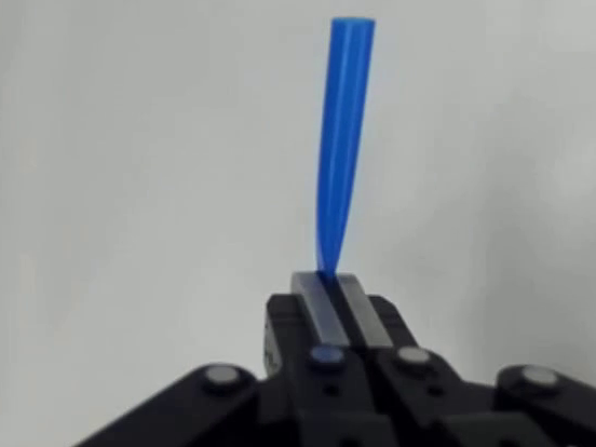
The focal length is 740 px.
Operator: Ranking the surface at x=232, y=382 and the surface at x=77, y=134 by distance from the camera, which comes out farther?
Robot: The surface at x=77, y=134.
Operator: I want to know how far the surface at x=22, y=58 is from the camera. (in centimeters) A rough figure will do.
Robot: 21 cm.
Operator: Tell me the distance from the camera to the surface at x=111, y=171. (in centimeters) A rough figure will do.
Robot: 24 cm.
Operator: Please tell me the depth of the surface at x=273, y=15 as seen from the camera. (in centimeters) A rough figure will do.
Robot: 22 cm.
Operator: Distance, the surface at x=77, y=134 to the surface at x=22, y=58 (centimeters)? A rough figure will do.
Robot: 3 cm.
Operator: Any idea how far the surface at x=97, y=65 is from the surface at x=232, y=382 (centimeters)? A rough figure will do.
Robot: 13 cm.
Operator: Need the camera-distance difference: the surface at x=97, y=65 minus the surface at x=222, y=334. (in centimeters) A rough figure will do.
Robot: -7 cm.
